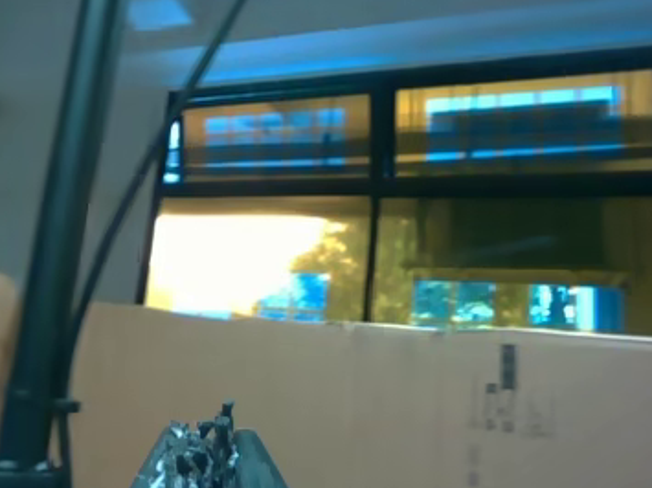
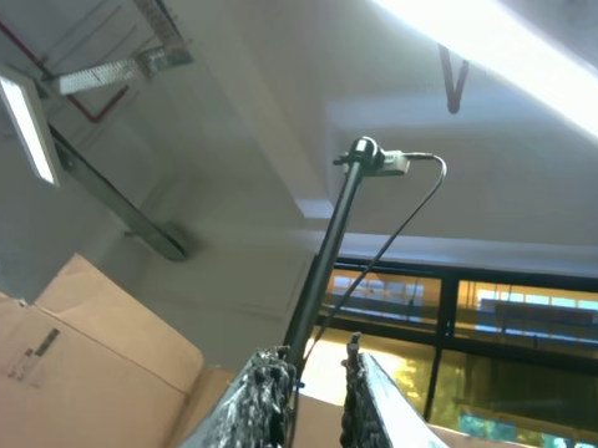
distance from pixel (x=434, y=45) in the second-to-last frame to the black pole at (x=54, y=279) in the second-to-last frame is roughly 2.9 m
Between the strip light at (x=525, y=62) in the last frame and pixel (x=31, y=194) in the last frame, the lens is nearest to the strip light at (x=525, y=62) in the last frame.
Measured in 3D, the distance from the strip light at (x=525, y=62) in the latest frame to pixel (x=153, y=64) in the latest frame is 1.9 m.
